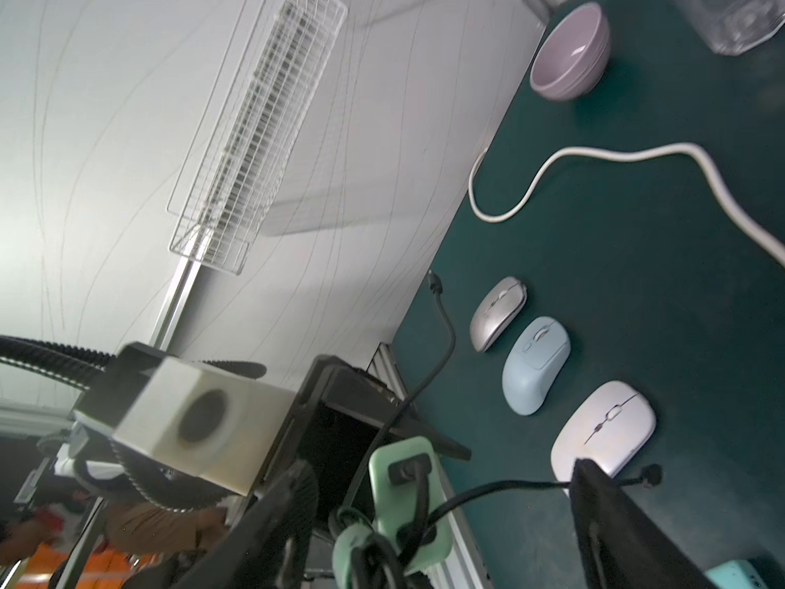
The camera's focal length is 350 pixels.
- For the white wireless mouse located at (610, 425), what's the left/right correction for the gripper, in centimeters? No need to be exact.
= 15 to the right
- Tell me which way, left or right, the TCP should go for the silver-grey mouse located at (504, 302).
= right
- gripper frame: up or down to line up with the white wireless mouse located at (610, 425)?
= down
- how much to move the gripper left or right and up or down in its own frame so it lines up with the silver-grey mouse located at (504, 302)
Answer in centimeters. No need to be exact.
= 9 to the right, then 14 down
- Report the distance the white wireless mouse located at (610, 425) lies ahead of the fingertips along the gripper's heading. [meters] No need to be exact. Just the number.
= 0.16
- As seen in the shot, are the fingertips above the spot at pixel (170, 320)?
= no
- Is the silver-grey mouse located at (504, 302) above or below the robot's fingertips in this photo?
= above
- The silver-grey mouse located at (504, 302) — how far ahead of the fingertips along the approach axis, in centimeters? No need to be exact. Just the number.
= 35
